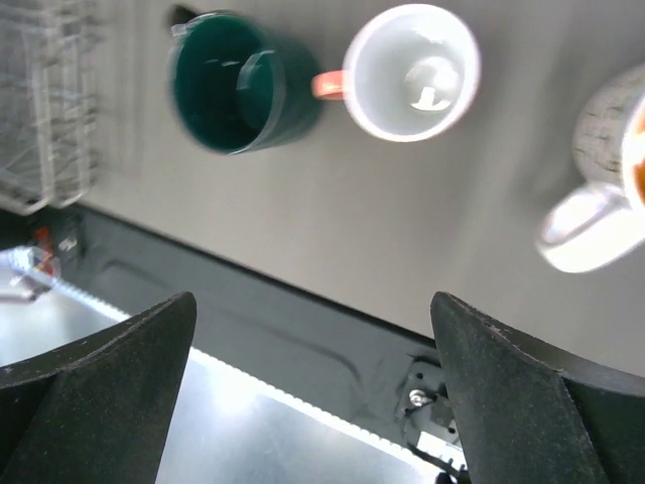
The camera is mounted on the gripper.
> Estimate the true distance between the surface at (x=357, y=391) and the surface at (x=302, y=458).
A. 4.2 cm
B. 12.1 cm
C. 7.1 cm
B
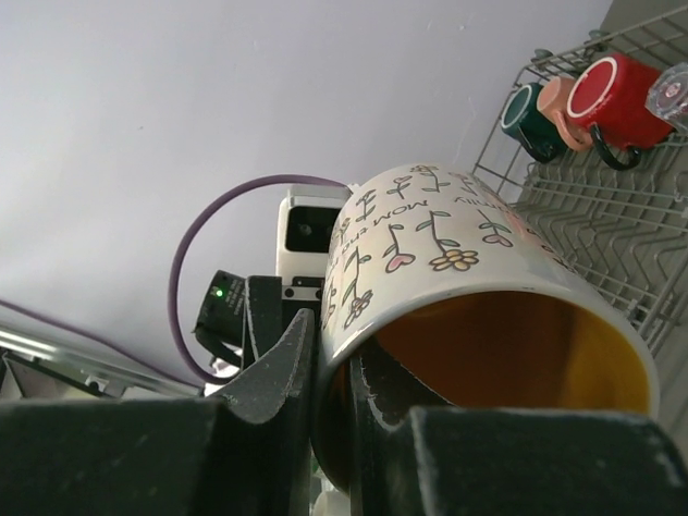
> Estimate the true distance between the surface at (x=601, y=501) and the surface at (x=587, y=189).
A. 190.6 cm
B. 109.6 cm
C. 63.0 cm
C
